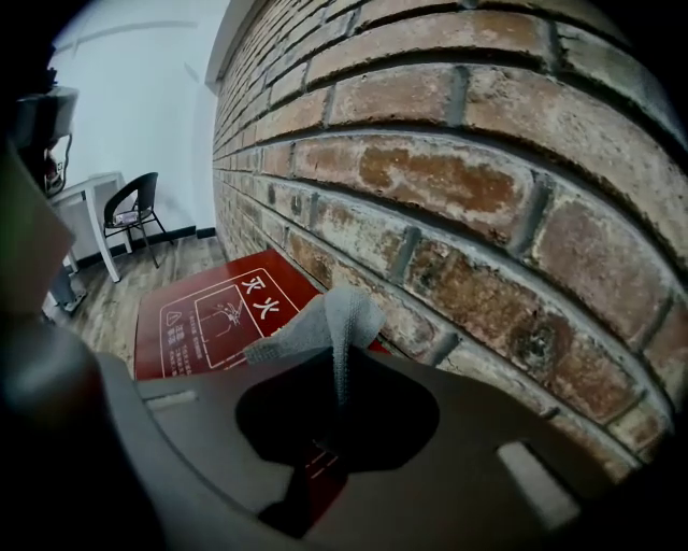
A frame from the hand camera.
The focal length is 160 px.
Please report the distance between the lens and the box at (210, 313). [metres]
Roughly 0.123 metres from the viewpoint.
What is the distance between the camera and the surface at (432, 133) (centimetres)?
Estimated at 7.6 centimetres.
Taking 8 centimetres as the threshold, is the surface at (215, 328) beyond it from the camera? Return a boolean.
true
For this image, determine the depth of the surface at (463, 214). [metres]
Close to 0.080 metres.
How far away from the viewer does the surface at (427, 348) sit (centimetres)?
11.9 centimetres.
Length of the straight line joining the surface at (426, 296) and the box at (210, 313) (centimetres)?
The distance is about 18.7 centimetres.
